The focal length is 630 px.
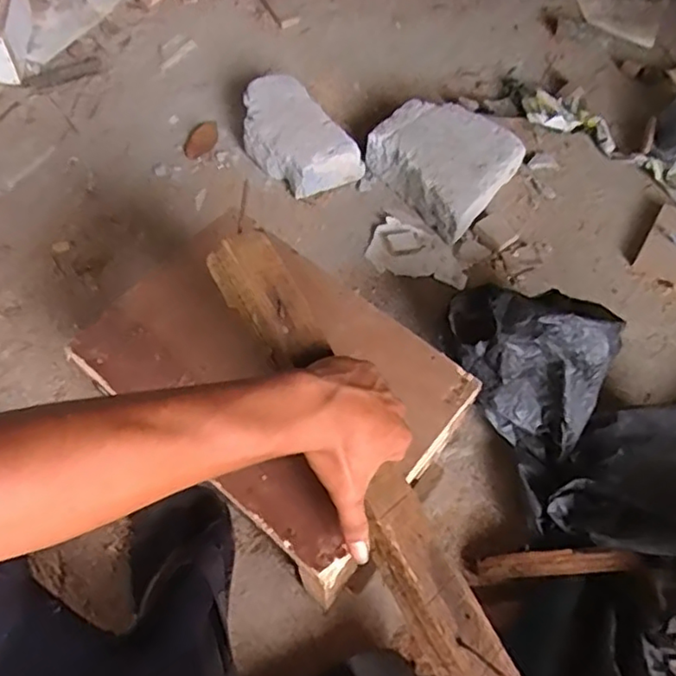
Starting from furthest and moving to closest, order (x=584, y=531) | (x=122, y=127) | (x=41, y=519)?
(x=122, y=127), (x=584, y=531), (x=41, y=519)

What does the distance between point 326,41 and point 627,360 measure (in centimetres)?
73.8

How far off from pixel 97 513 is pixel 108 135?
858mm

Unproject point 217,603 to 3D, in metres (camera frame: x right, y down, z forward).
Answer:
(-0.118, 0.260, 0.613)

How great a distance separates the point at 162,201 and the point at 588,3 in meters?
0.888

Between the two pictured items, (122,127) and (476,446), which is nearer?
(476,446)

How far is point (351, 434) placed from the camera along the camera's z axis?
0.433 metres

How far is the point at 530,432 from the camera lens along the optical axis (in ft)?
2.382

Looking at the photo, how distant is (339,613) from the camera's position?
67.0cm

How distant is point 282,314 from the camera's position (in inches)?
18.93

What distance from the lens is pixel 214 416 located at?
0.364m

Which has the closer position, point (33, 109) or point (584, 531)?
point (584, 531)

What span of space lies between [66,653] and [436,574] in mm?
321

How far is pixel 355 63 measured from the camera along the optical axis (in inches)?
42.29

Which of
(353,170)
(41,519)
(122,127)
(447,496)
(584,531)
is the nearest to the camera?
(41,519)

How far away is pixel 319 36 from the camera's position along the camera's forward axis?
1.113 meters

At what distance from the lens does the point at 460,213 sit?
0.872 meters

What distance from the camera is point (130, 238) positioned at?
3.051 ft

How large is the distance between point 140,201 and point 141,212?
0.064 feet

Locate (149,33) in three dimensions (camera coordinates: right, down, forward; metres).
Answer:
(-0.344, -0.554, 1.138)

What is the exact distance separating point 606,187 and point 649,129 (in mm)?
136

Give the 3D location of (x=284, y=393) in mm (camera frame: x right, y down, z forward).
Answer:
(-34, 35, 398)
